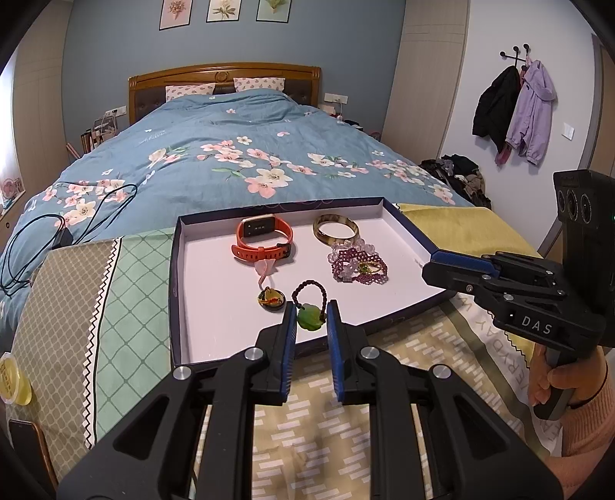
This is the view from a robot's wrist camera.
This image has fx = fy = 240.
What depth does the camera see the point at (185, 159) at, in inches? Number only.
21.7
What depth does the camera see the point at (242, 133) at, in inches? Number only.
33.8
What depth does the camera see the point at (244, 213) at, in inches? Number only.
11.1
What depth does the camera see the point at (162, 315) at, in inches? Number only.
7.2
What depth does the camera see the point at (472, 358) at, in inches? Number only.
7.2
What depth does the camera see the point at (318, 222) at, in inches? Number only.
12.7
